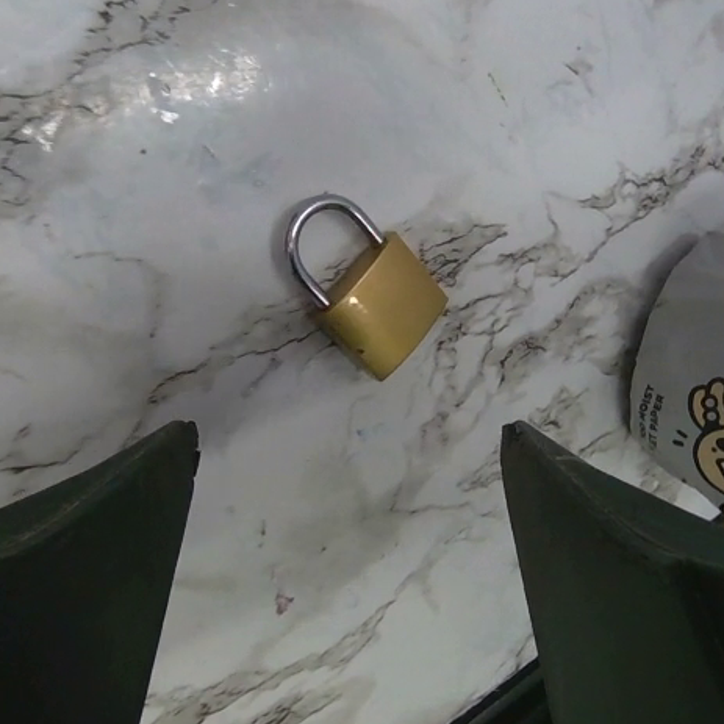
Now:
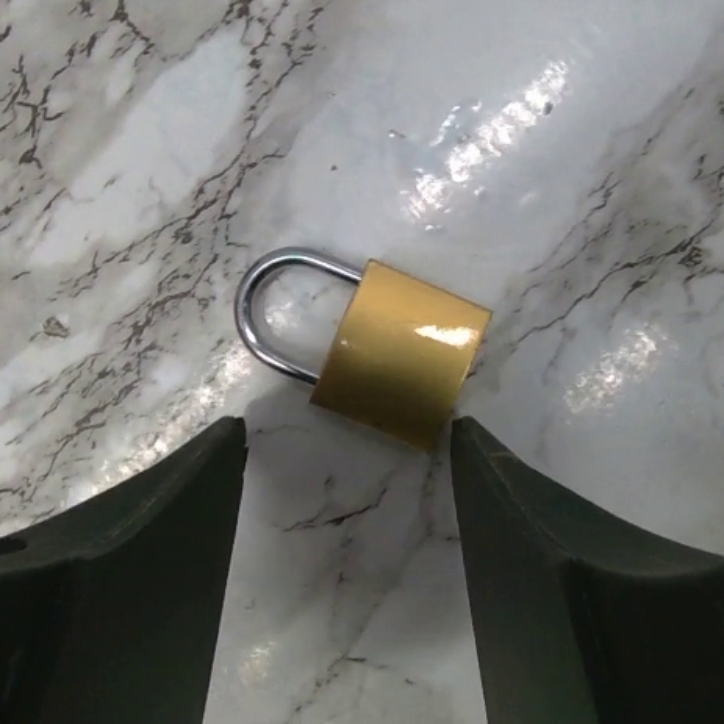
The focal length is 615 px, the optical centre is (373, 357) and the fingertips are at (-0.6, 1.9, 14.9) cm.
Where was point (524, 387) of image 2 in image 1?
[228, 394]
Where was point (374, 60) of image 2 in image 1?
[213, 80]
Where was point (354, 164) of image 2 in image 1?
[162, 158]
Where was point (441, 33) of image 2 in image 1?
[273, 94]
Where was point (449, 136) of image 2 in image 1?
[247, 176]
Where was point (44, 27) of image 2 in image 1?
out of view
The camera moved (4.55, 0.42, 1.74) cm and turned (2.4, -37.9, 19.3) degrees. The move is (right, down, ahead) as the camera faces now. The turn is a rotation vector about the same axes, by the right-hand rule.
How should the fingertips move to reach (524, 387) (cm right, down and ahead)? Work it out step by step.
In image 1: (228, 394)
Lens distortion: small
Corrected for the turn = (228, 394) rotated by (-2.4, 37.9, -19.3) degrees = (675, 400)
Parallax in x = 675 - 524 = 151 px
Pixels from centre = 675 - 373 = 302 px
Depth = (focal length × move right - pixels from centre × move ahead) / parallax = (615 × 4.55 - 302 × 1.74) / 151 = (2798.25 - 525.48) / 151 = 2272.77 / 151 = 15.1 cm
Right of the camera = (x - centre x) × depth / focal length = (524 - 373) × 15.1 / 615 = 3.7 cm
Down from the camera = (y - centre y) × depth / focal length = (387 - 357) × 15.1 / 615 = 0.7 cm
Offset = (right, down, depth) - fingertips = (3.7, 0.7, 15.1) - (-0.6, 1.9, 14.9) = (4.3, -1.2, 0.2) cm
Would closing now pinch that exact spot? maybe
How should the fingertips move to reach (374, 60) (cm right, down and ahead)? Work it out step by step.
In image 1: (213, 80)
Lens distortion: small
Corrected for the turn = (213, 80) rotated by (-2.4, 37.9, -19.3) degrees = (547, 107)
Parallax in x = 547 - 374 = 173 px
Pixels from centre = 547 - 373 = 174 px
Depth = (focal length × move right - pixels from centre × move ahead) / parallax = (615 × 4.55 - 174 × 1.74) / 173 = (2798.25 - 302.76) / 173 = 2495.49 / 173 = 14.4 cm
Right of the camera = (x - centre x) × depth / focal length = (374 - 373) × 14.4 / 615 = 0.0 cm
Down from the camera = (y - centre y) × depth / focal length = (60 - 357) × 14.4 / 615 = -7.0 cm
Offset = (right, down, depth) - fingertips = (0.0, -7.0, 14.4) - (-0.6, 1.9, 14.9) = (0.6, -8.9, -0.5) cm
Would closing now pinch that exact spot? no
